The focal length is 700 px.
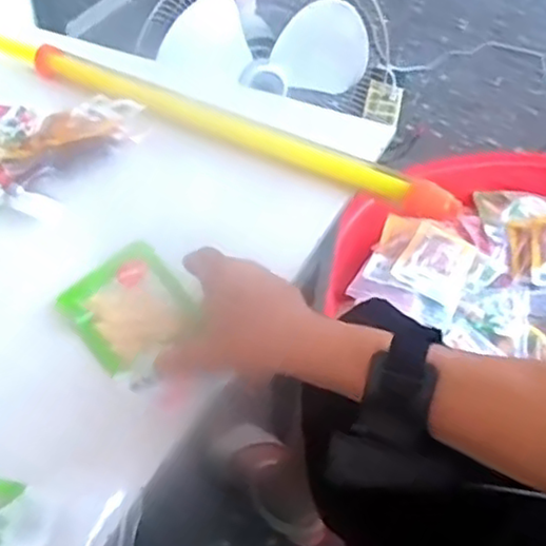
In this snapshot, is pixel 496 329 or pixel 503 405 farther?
pixel 496 329

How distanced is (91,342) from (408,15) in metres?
1.599

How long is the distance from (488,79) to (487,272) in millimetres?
789

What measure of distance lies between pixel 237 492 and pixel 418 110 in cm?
97.6

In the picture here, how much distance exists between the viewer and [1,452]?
43.2 centimetres

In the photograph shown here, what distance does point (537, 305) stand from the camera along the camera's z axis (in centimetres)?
98.1

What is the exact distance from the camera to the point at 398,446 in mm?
408

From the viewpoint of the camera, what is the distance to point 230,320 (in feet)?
1.463

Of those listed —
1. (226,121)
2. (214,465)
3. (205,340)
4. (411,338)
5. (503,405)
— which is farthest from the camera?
(214,465)

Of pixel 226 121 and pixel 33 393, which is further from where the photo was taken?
pixel 226 121

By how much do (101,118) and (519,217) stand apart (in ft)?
2.205

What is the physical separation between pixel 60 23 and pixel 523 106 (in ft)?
3.194

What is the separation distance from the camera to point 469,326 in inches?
37.16

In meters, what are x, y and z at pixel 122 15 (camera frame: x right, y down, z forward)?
(-0.341, -0.576, 1.623)

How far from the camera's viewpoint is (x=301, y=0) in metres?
1.170

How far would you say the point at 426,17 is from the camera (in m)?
1.849

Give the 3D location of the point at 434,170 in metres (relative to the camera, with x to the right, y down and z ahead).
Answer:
(0.249, -0.156, 1.139)

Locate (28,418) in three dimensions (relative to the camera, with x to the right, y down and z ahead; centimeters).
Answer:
(-16.3, 9.7, 45.2)

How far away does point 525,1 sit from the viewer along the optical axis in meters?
1.946

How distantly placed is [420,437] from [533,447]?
6.4 centimetres

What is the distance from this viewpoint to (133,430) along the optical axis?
1.456ft

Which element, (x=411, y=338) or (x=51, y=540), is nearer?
(x=51, y=540)

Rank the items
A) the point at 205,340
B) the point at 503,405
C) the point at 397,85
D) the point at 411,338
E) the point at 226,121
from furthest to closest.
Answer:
the point at 397,85, the point at 226,121, the point at 411,338, the point at 205,340, the point at 503,405
